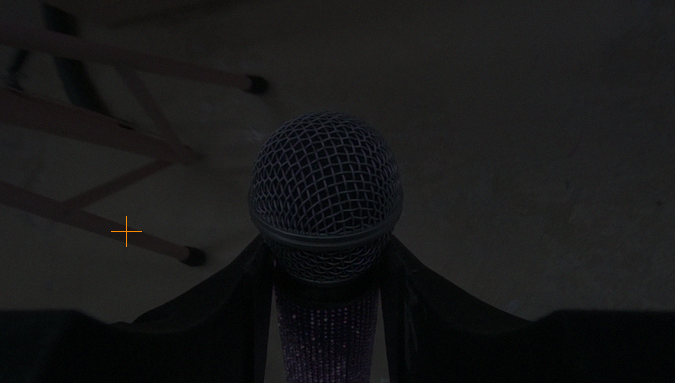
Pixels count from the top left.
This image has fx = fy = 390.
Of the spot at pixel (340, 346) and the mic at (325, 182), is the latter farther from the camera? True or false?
false
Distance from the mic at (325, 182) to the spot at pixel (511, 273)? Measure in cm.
25.7
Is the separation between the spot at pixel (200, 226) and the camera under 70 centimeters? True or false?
true
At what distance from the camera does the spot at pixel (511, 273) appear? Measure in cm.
31.1
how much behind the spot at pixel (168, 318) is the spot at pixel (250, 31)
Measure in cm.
34.3
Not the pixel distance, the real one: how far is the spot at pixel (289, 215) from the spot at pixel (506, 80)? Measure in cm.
28.7
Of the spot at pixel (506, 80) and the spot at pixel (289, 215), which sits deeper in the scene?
spot at pixel (506, 80)
